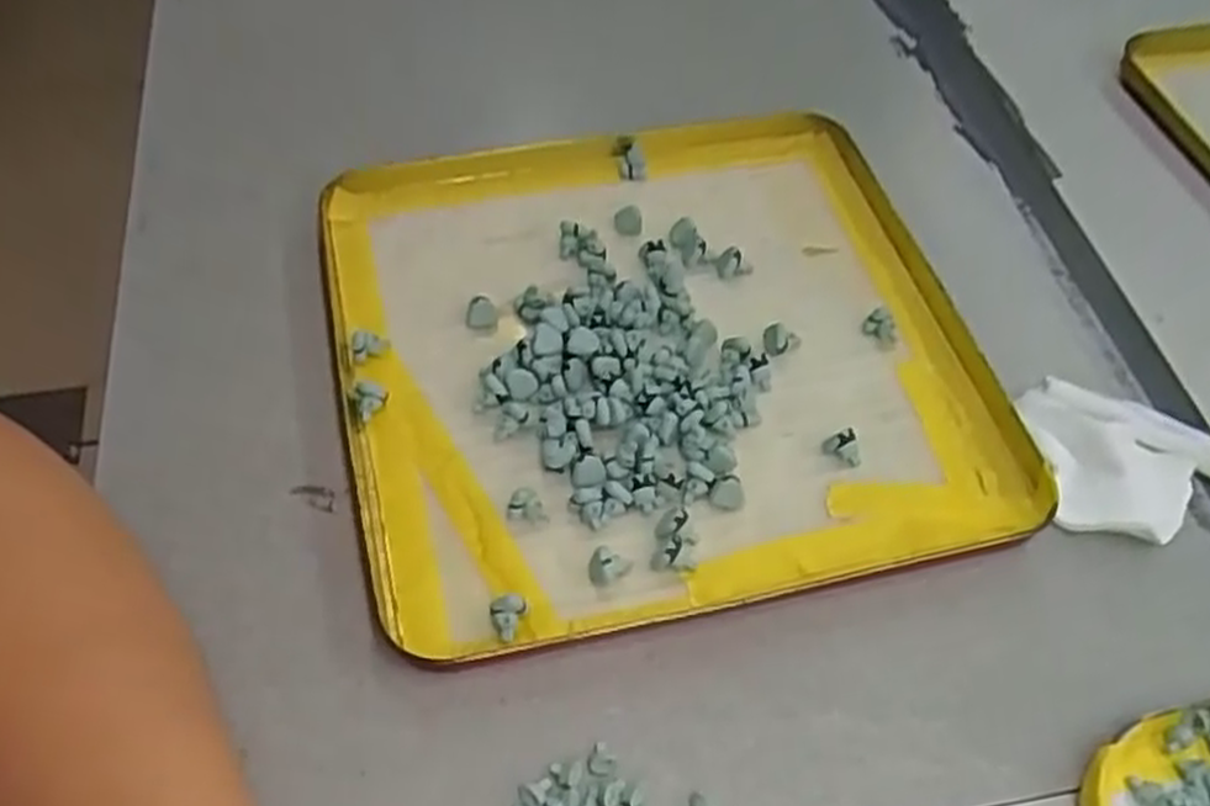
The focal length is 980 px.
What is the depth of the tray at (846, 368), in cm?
38.9
